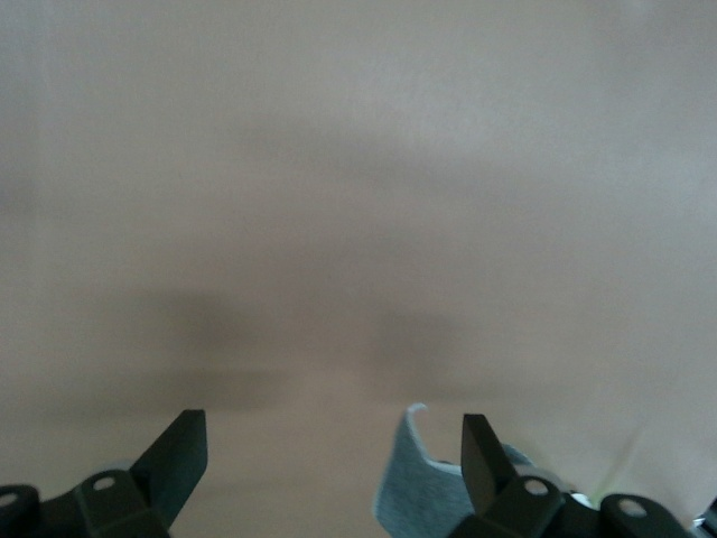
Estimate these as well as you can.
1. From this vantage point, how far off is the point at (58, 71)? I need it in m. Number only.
0.348
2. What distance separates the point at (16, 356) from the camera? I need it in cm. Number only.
42.1
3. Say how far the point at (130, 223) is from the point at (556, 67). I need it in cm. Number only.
49.4
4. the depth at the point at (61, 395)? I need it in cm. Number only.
45.1
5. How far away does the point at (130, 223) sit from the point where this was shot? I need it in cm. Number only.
41.0
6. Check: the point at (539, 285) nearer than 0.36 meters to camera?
No
